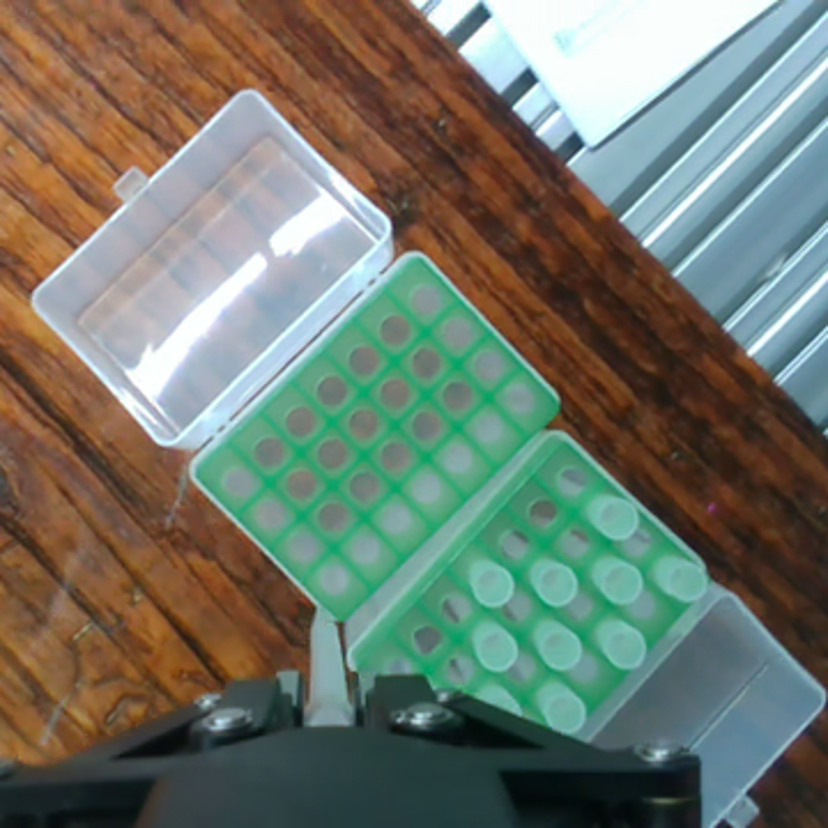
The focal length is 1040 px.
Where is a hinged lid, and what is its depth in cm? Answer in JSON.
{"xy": [240, 249], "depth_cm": 51.7}
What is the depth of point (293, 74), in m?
0.520
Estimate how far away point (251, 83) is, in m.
0.519
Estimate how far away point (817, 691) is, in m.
0.448
